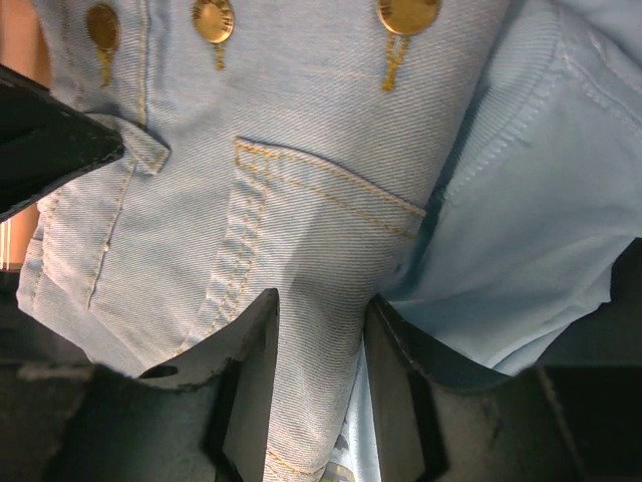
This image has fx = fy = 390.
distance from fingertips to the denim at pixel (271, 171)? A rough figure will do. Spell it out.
five centimetres

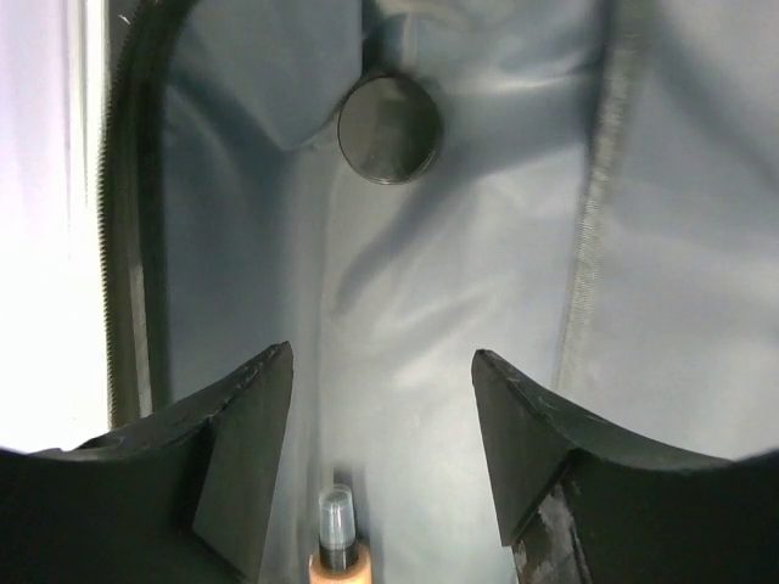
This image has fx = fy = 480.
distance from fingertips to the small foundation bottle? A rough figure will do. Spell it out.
eighteen centimetres

